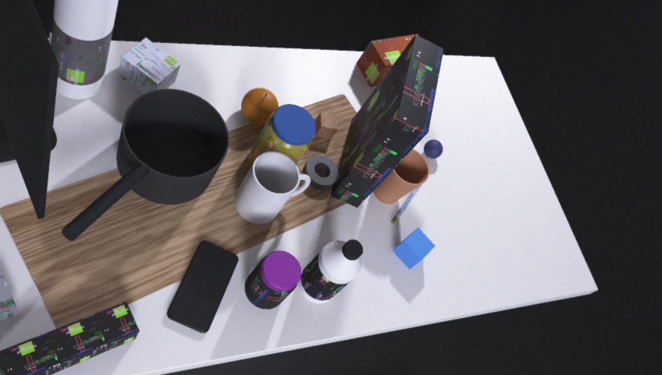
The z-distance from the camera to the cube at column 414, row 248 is 1.19 m.
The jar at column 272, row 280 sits 1.00 m from the camera.
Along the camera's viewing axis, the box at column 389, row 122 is 1.05 m out.
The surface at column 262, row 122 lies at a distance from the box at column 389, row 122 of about 0.28 m.
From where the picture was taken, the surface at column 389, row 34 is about 2.96 m away.
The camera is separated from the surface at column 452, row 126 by 1.45 m.
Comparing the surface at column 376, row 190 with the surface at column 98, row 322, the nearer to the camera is the surface at column 98, row 322.
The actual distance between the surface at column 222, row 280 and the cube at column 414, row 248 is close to 0.35 m.
